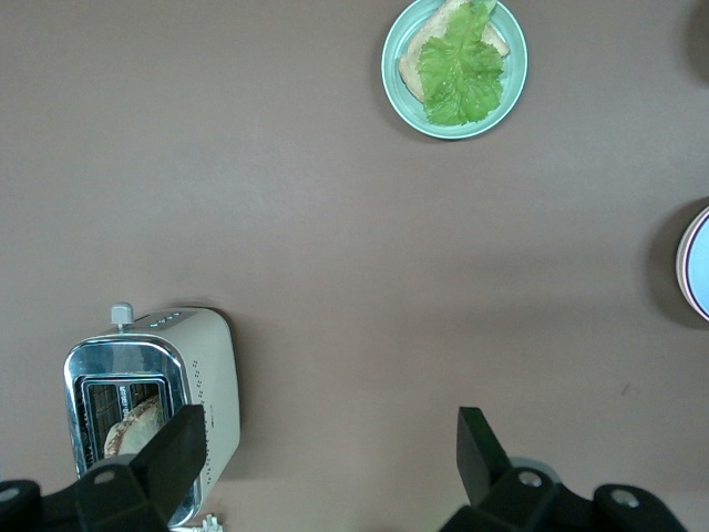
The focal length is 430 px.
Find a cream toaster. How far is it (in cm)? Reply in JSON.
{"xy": [163, 360], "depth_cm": 50.2}
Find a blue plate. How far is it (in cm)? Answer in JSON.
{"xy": [511, 89], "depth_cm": 59.2}
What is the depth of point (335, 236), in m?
0.647
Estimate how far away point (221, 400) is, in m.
0.607
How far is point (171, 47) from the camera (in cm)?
62.3
